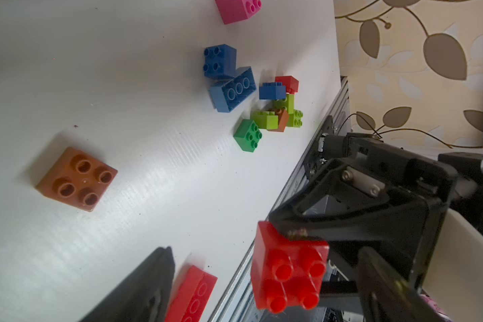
1. Measure how far the red brick @ <289, 273> sits above or below the gripper's centerline in the wrist view.
Approximately 2.0 cm down.
2. How much more must the gripper move forward for its fingers to be level with the red brick @ <289, 273>?
Looks like 0.7 cm.
3. How far is the orange brick @ <76, 178> from the end of the gripper fingers?
About 14.4 cm straight-line.
4. Horizontal alignment with the red brick @ <289, 273> requires moving which way, left or right?
Right for the red brick @ <289, 273>.
